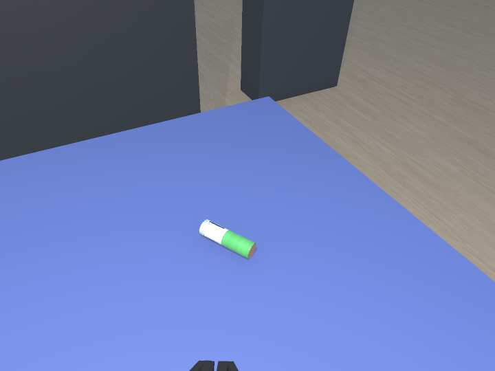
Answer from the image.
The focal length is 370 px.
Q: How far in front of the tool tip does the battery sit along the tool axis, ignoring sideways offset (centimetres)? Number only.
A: 20.3
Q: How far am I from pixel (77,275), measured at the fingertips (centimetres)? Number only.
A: 22.6
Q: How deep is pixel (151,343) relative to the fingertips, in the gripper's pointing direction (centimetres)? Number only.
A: 14.2
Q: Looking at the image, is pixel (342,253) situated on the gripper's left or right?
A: right
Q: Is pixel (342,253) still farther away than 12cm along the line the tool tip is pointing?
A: Yes.
